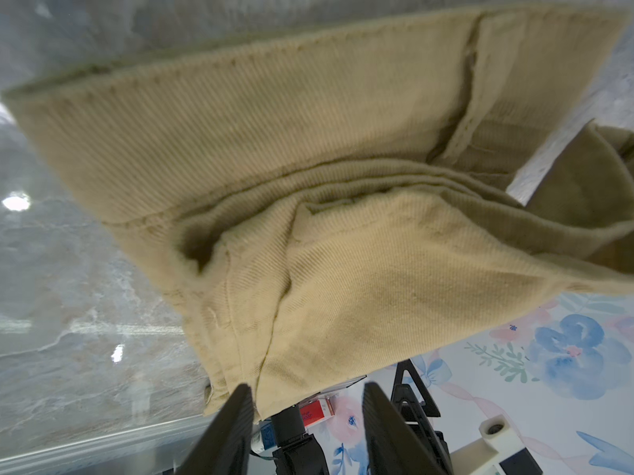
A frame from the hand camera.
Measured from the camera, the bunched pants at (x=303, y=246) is 0.11 m away.
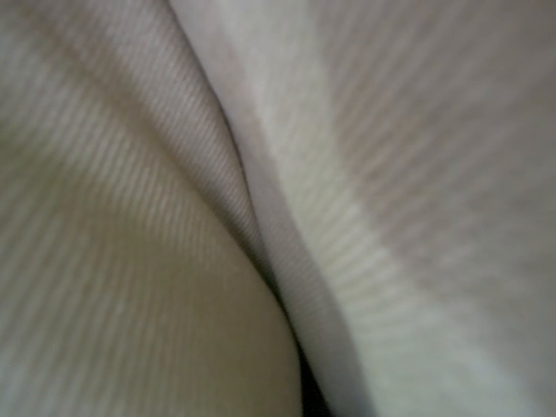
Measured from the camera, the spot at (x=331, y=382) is 0.08 m away.
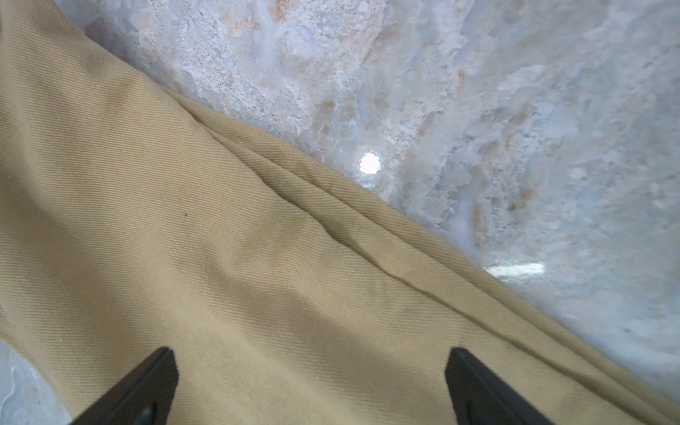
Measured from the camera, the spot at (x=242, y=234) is 0.15 m away.
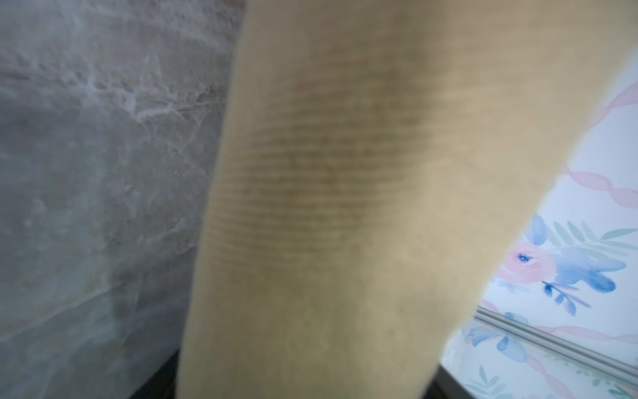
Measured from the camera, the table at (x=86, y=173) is 0.06 m away.
